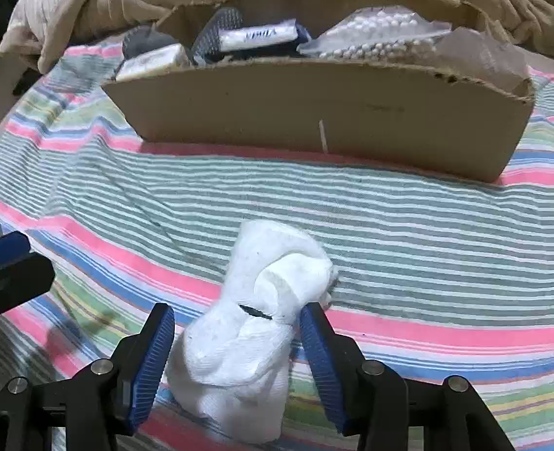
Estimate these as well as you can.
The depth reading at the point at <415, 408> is 2.6 inches.
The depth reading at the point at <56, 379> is 3.9 inches.
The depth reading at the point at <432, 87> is 4.3 inches.
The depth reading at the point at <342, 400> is 2.7 inches.
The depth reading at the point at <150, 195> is 7.0 inches.
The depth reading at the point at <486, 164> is 5.3 inches.
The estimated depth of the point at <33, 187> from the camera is 9.7 inches.
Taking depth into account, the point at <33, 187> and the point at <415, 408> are 14.3 inches apart.
